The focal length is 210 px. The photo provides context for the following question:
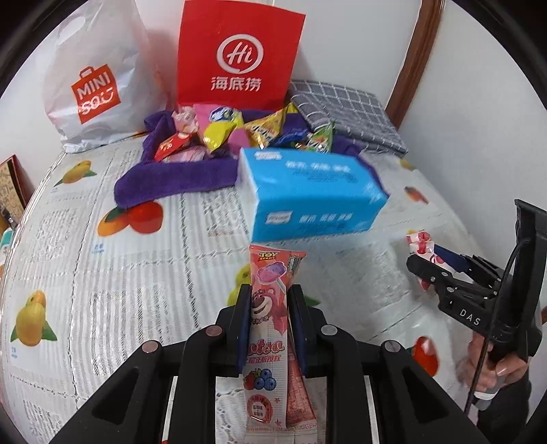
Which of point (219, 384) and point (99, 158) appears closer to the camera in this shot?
point (219, 384)

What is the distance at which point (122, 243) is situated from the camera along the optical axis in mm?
173

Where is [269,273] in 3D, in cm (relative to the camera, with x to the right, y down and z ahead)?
(0.0, 2.0, 11.3)

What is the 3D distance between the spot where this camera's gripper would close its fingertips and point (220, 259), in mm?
73

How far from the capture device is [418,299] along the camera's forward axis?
0.633ft

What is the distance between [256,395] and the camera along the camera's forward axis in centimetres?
7.3

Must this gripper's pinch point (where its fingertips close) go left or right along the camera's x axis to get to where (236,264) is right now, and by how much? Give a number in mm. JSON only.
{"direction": "left", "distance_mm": 29}

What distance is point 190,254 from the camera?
0.184m

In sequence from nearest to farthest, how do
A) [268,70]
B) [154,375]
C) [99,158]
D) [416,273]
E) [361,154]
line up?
[154,375] < [416,273] < [99,158] < [268,70] < [361,154]

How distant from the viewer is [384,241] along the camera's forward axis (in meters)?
0.244

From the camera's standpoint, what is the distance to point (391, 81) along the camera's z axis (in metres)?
0.480

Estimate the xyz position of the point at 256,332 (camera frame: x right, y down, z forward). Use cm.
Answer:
(-0.6, 4.5, 9.1)

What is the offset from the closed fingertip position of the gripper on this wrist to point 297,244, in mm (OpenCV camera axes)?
(30, -27, 83)

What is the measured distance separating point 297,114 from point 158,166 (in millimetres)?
320

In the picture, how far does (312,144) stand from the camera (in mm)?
300

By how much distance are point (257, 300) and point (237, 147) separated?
0.706 ft

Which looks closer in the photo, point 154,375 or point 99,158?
point 154,375

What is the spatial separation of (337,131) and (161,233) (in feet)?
1.184

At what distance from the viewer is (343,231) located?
0.233 m

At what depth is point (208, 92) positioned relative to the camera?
0.320 metres

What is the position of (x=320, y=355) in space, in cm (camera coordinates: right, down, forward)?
(1.9, 4.4, 6.8)

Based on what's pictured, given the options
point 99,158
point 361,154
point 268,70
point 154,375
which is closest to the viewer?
point 154,375

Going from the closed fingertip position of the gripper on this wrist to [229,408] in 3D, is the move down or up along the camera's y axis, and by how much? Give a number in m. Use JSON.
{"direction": "down", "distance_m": 0.084}

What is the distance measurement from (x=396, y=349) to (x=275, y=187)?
0.489ft

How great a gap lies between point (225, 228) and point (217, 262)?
0.140 feet

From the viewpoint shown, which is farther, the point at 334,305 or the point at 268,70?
the point at 268,70

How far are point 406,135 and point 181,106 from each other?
28.38 inches
